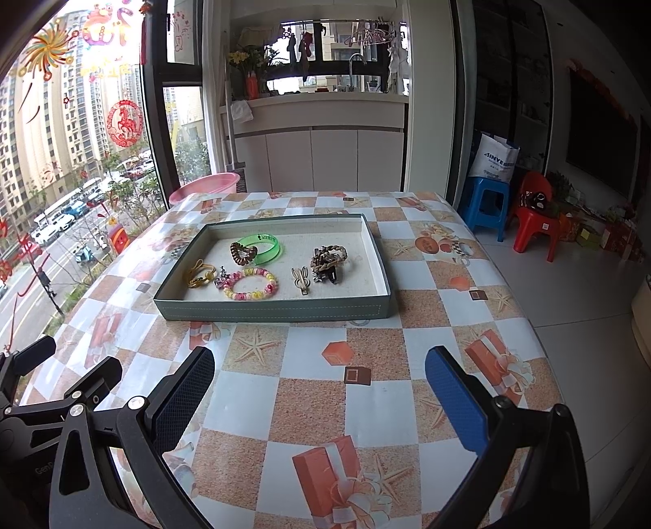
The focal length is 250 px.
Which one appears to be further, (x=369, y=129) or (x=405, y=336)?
(x=369, y=129)

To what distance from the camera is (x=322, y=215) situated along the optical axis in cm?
42.9

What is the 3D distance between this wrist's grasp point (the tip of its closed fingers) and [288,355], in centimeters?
13.3

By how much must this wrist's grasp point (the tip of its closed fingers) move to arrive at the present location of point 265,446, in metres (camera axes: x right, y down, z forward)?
(-0.046, 0.106, 0.045)

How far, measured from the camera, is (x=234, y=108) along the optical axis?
4.069ft

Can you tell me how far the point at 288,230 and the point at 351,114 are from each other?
4.043ft

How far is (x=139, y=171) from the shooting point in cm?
93.9

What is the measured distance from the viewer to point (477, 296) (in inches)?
11.59

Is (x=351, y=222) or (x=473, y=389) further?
(x=351, y=222)

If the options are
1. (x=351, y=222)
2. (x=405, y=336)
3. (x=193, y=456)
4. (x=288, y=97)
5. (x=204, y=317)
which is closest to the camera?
(x=193, y=456)

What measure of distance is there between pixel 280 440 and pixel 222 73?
6.071ft

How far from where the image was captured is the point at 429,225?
1.475 feet

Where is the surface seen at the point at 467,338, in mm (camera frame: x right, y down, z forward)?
(172, 70, 247)

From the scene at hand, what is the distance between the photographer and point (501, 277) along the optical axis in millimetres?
320

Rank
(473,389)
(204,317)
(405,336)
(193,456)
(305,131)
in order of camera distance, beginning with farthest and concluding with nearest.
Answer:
(305,131) > (204,317) > (405,336) > (193,456) > (473,389)

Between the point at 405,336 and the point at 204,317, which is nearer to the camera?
the point at 405,336

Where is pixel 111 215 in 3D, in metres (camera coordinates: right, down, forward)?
(-0.924, -0.281, 0.802)

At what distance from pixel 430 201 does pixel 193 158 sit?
149.3 centimetres

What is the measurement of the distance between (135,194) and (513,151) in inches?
84.43

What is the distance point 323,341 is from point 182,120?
1.602 m

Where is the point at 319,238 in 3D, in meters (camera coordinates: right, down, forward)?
(0.001, -0.068, 0.427)

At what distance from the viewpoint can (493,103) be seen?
1.118 metres

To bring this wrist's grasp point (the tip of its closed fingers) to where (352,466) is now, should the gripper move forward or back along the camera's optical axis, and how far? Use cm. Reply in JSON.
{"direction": "forward", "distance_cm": 2.9}

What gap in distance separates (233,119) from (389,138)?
98.5cm

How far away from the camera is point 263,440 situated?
178mm

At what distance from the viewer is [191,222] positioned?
0.511 meters

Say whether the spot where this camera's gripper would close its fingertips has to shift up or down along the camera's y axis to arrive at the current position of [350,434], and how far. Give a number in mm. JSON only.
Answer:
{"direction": "down", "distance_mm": 96}
